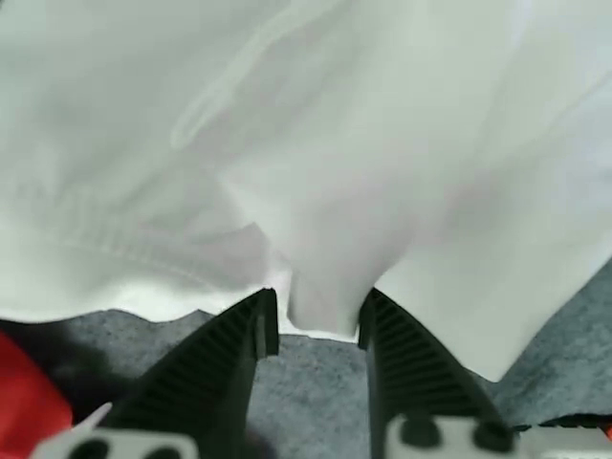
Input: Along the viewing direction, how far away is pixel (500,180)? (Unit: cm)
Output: 16.8 centimeters.
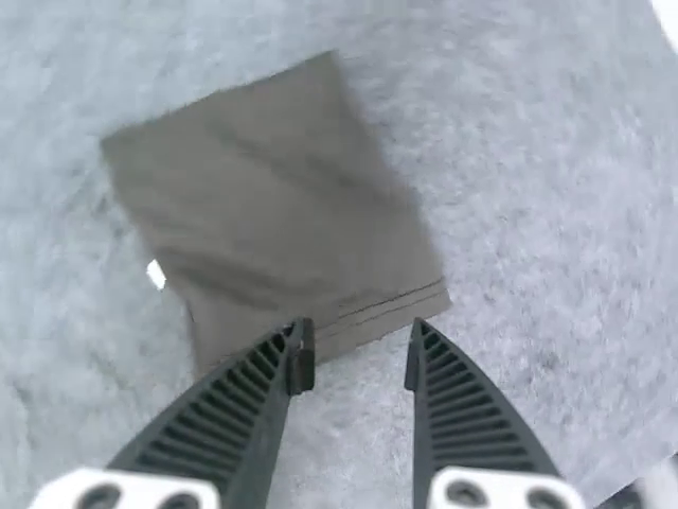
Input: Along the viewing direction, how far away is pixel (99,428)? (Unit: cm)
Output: 28.4 centimeters.
